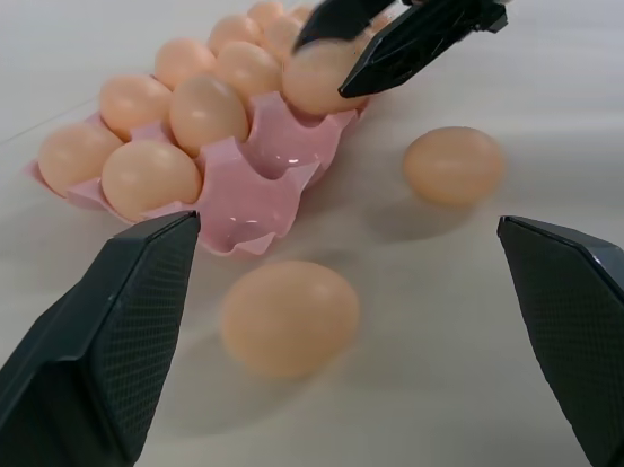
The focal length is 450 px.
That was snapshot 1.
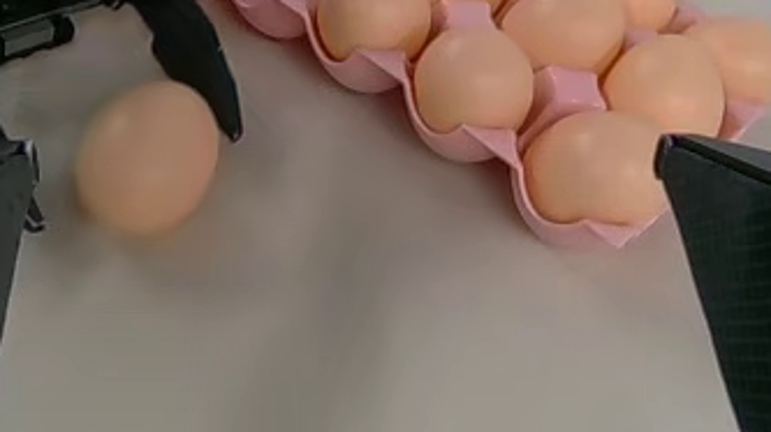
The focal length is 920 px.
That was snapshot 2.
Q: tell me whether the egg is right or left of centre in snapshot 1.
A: left
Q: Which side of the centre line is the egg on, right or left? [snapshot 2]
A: left
